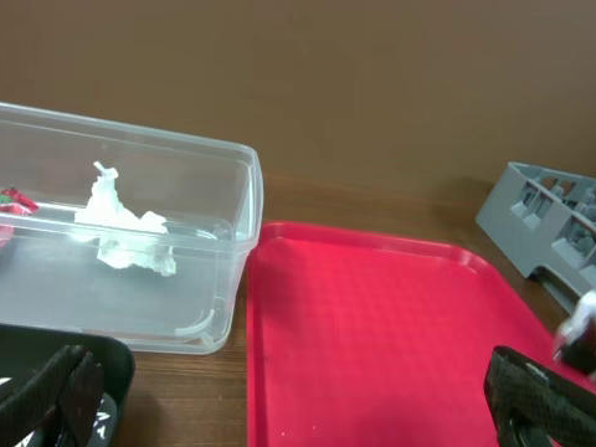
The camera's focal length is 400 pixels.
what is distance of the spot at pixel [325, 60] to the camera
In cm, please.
about 54.1cm
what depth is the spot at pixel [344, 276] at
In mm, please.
about 428mm
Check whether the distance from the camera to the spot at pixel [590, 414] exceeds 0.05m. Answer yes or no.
yes
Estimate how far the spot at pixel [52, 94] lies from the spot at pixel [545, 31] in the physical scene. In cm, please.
about 67.2cm
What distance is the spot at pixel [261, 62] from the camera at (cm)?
about 53.2cm
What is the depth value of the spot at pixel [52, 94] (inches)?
about 20.6in
